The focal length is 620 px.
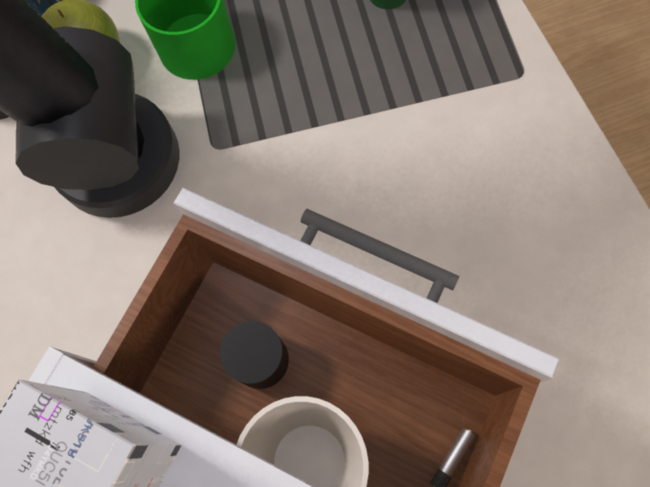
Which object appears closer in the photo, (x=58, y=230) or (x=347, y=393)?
(x=347, y=393)

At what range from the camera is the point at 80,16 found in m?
0.613

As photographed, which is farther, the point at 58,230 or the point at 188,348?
the point at 58,230

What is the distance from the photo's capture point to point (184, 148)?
0.644 metres

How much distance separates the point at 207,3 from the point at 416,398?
18.84 inches

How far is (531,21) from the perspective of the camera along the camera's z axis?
2.203 feet

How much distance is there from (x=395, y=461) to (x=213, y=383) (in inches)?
5.52

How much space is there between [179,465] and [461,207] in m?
0.384

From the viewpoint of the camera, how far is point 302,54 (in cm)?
67.1

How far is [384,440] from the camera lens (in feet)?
1.409

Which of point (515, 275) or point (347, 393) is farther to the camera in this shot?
point (515, 275)

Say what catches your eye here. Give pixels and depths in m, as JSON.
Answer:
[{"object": "cylinder", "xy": [254, 355], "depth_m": 0.409}, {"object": "battery", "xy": [453, 458], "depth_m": 0.414}]

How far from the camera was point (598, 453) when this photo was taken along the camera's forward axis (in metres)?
0.533

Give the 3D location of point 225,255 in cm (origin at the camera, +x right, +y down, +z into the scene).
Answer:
(-6.9, 0.8, 42.5)

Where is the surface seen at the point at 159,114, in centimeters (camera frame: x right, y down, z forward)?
(-16.6, -12.9, 61.8)

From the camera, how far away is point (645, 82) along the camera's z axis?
1.539 metres

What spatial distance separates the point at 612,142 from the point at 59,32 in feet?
4.404

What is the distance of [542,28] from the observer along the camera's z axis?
1602 millimetres
